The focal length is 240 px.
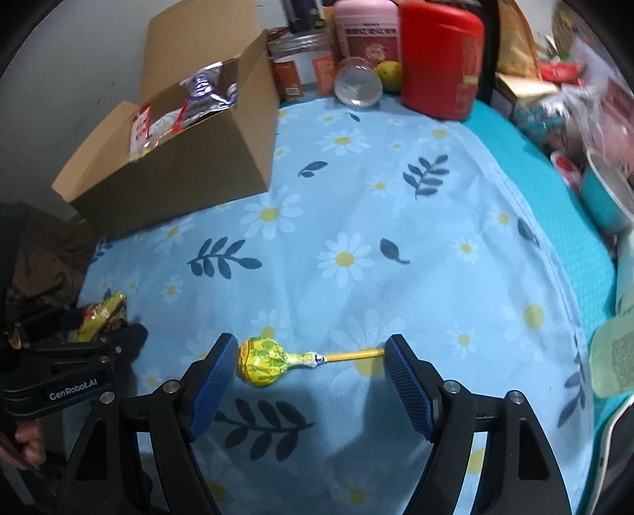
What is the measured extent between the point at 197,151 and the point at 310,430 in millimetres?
197

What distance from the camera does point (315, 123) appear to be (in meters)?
0.25

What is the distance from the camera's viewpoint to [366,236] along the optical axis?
159 millimetres

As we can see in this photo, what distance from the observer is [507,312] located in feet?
0.37

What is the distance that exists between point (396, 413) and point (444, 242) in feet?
0.36

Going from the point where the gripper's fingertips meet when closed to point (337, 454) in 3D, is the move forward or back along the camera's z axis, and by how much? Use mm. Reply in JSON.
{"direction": "back", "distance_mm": 31}

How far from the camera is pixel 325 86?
0.866ft

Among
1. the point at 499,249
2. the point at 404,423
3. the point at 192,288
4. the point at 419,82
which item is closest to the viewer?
the point at 404,423

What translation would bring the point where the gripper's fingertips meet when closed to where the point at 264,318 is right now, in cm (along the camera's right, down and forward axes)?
(-3.0, -0.7, 1.6)

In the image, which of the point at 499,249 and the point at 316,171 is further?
the point at 316,171

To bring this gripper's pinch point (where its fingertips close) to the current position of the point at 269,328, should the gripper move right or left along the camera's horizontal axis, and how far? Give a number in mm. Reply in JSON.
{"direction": "left", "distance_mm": 26}

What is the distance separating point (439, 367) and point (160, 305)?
0.20 meters

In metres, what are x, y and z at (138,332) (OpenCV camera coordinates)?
(-0.131, 0.047, 0.147)

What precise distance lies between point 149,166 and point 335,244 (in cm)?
16.0

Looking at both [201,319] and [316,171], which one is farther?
[316,171]

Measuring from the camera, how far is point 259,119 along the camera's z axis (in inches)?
7.42

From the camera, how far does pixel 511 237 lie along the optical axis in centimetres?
13.1

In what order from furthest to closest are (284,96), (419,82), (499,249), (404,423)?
(284,96) > (419,82) > (499,249) > (404,423)

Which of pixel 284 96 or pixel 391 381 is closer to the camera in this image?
pixel 391 381

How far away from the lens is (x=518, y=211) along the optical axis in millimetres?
138

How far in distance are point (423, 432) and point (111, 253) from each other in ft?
1.07

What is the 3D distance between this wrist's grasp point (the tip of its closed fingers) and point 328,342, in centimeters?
0.9

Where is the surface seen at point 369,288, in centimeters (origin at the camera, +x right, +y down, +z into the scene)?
(3.4, 1.1, 14.1)

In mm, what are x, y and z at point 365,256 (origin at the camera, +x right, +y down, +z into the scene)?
(34, -8, 152)

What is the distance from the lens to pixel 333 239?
16.3cm

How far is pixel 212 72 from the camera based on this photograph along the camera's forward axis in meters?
0.23

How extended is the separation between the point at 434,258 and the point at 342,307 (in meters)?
0.07
